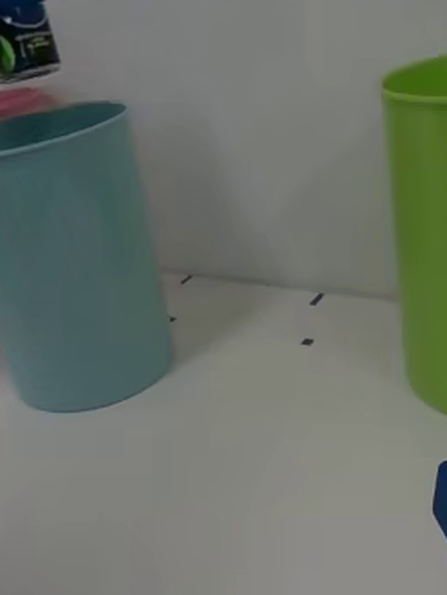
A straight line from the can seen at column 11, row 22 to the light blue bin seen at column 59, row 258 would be 0.164 m long.
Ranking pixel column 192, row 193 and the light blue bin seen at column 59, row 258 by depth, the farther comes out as pixel column 192, row 193.
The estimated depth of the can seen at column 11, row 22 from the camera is 0.440 m.
